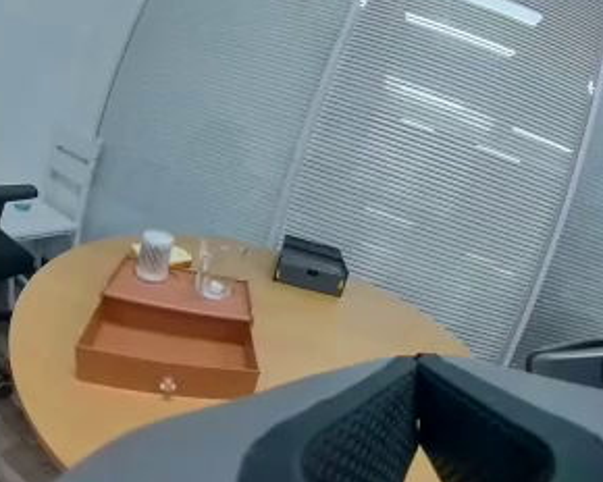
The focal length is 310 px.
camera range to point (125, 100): 58 inches
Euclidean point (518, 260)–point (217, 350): 43 inches
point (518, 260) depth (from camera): 41 inches
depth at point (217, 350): 22 inches
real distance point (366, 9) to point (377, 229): 36 inches
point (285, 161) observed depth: 50 inches
